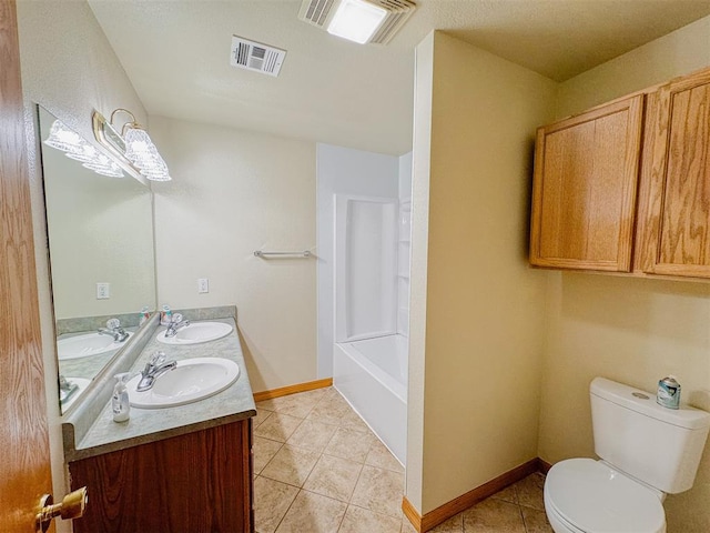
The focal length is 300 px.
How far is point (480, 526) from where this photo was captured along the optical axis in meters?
1.55

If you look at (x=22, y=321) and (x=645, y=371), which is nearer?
(x=22, y=321)

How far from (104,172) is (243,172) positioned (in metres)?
1.22

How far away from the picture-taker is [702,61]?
50.5 inches

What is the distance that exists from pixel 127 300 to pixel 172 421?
0.93m

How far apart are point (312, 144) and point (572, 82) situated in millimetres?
2000

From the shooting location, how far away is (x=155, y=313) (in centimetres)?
224

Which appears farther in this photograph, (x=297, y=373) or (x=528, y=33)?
(x=297, y=373)

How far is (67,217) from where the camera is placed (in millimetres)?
1062

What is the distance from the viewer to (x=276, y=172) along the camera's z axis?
2.69 metres

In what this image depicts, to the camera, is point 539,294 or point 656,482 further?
point 539,294

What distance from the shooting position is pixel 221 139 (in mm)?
2479

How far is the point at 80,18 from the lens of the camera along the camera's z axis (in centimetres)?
114

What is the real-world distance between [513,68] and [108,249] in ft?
7.53

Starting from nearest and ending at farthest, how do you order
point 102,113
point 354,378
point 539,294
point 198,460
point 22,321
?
1. point 22,321
2. point 198,460
3. point 102,113
4. point 539,294
5. point 354,378

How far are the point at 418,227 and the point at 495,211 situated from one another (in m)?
0.47

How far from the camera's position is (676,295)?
136cm

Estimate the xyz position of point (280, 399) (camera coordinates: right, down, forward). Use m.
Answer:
(-0.71, 1.26, 2.81)

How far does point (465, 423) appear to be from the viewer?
63.2 inches

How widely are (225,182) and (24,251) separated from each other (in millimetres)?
2086

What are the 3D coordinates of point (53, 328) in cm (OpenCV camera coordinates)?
(-93, 19, 92)

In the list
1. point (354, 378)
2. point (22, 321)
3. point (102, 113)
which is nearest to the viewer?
point (22, 321)

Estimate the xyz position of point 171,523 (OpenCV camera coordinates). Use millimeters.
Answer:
(-674, 943, 1089)
